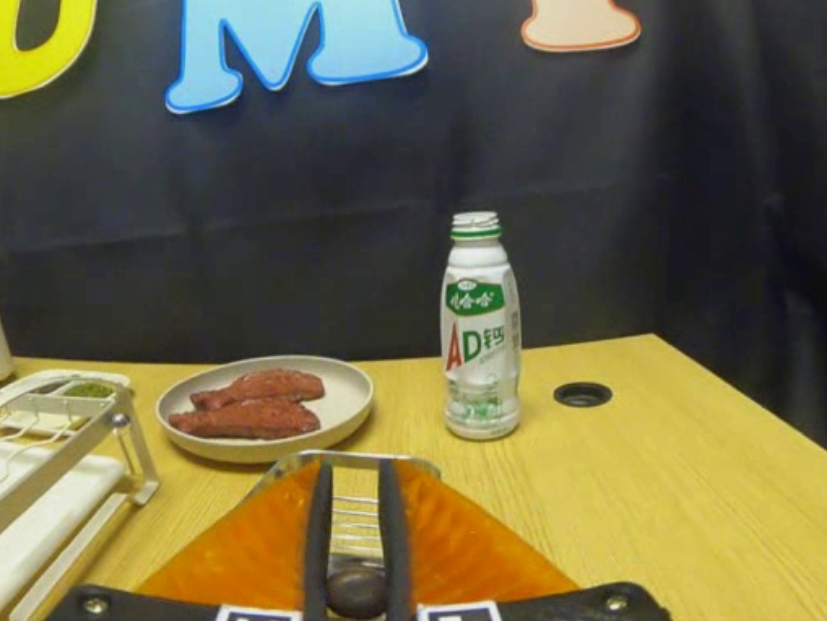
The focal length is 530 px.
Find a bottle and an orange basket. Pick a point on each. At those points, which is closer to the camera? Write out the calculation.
Bottle: pixel (480, 329), depth ~ 36.5 cm
Orange basket: pixel (478, 556), depth ~ 8.9 cm
Comparison: 8.9 < 36.5
Answer: orange basket
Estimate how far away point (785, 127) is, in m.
0.526
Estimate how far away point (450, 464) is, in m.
0.351
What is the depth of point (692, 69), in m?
0.556
